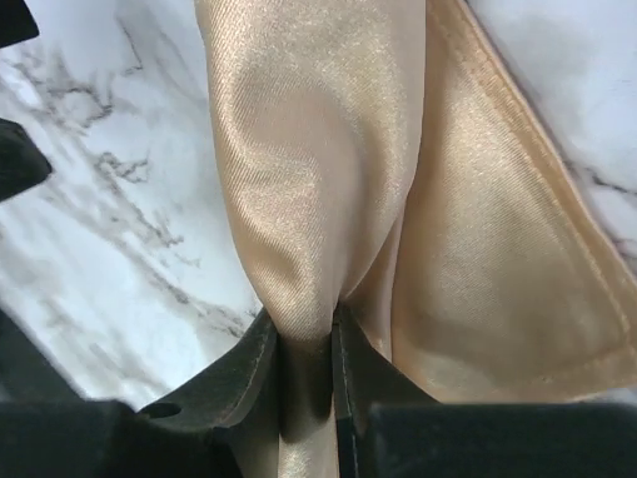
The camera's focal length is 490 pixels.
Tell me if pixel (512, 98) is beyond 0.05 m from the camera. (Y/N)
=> Y
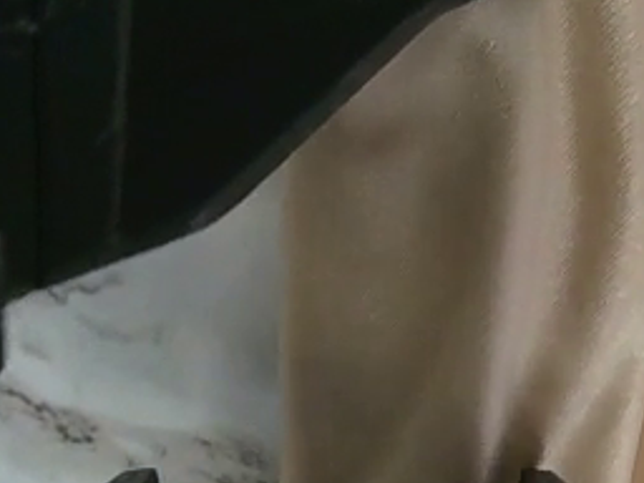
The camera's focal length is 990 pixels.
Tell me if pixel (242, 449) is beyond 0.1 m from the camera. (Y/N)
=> Y
